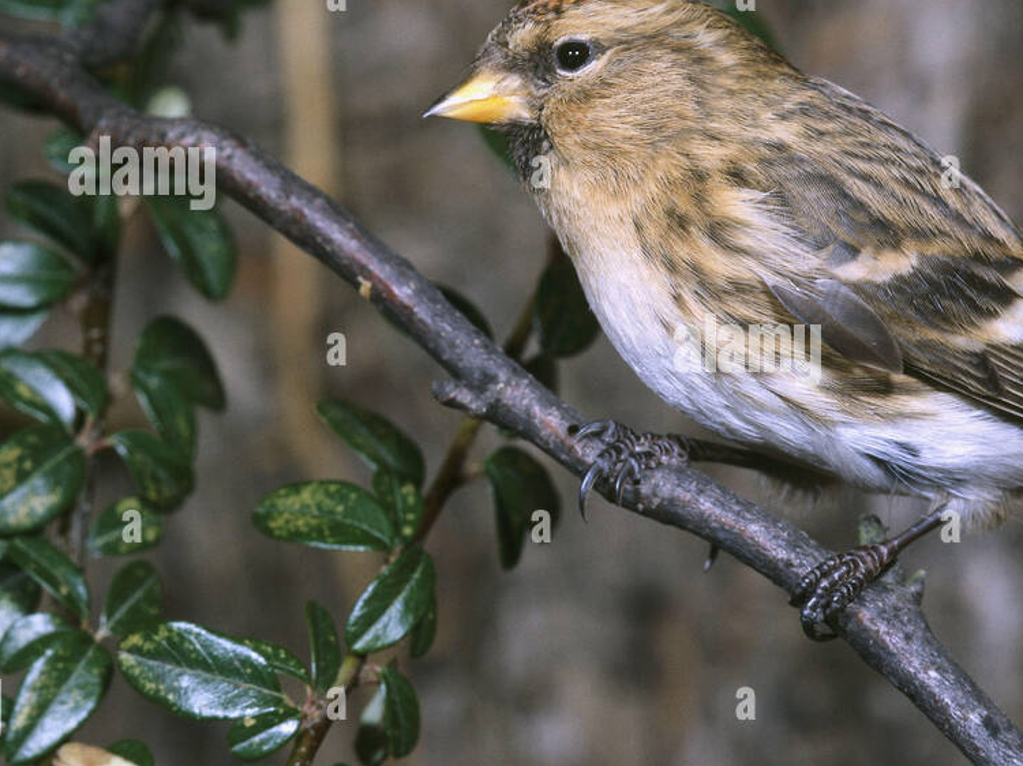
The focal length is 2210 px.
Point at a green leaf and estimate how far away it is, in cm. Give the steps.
Position in the image: (198, 672)
Endpoints: (120, 650), (280, 697)
Size in the image = √((280 − 120)² + (697 − 650)²) = 167 px
True size ≈ 1.3 cm
Depth = focal length × true size ÷ size in the image = 2210 × 1.3 ÷ 167 = 17.2 cm
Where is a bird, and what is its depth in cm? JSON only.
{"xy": [861, 301], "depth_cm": 22.0}
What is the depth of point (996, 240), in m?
0.23
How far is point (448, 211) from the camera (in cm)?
30.2
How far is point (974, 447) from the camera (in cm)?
22.2
